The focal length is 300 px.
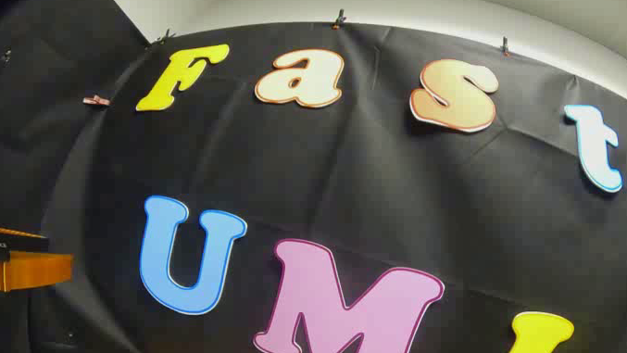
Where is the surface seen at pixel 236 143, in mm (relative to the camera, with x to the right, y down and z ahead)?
(-200, -105, 760)

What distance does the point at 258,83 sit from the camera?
81.2cm

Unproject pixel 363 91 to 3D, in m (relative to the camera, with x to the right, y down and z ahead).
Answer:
(0.117, -0.243, 0.701)

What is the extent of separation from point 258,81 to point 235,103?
0.323 feet

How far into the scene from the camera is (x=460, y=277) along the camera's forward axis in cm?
49.3

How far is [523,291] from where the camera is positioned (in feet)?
1.436

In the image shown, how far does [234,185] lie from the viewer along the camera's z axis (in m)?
0.717

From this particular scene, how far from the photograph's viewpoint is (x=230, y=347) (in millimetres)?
593

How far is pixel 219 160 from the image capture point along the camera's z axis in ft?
2.484

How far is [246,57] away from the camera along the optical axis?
2.889ft

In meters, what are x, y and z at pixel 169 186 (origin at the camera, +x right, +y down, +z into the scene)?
(-0.404, 0.014, 0.770)

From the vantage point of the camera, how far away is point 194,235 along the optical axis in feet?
2.284

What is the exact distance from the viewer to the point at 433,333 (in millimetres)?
470
